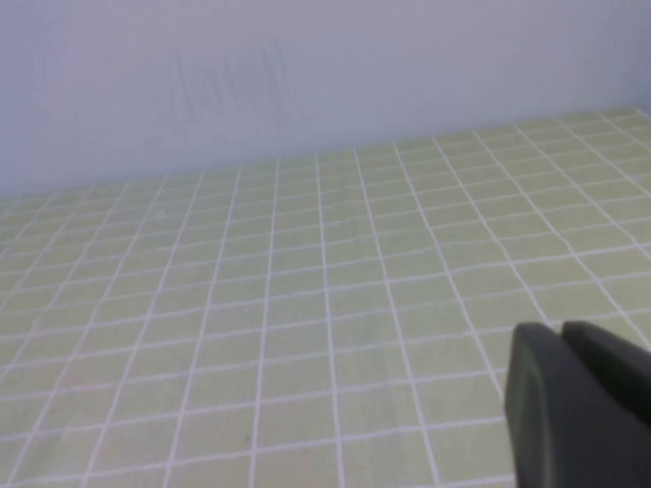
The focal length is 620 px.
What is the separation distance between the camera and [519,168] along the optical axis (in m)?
0.683

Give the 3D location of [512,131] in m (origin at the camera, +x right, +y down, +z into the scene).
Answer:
(0.240, -0.160, 0.790)

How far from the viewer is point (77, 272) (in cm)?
61.1

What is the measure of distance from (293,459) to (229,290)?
0.211 m

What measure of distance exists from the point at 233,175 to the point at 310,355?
402mm

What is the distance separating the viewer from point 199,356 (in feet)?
1.513

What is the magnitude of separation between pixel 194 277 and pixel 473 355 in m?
0.271

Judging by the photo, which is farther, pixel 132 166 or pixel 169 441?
pixel 132 166

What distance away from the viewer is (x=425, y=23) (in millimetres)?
712

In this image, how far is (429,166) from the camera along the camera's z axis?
0.725m

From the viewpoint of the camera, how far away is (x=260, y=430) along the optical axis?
0.384 meters

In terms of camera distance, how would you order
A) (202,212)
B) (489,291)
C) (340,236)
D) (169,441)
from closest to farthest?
(169,441)
(489,291)
(340,236)
(202,212)

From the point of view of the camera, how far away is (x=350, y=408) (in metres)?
0.391

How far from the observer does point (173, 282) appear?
0.567m

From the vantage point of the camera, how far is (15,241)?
0.702m

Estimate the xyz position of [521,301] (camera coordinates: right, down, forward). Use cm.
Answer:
(14.8, 3.3, 46.4)

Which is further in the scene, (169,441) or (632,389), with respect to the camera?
(169,441)

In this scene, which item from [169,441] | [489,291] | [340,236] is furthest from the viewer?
[340,236]

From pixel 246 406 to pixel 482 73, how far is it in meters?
0.533

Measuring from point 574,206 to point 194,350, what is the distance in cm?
37.2

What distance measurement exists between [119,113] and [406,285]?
43.4cm

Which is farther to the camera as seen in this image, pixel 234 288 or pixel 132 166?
pixel 132 166

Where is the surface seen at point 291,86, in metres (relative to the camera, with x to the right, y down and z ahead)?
(-0.038, -0.203, 0.735)
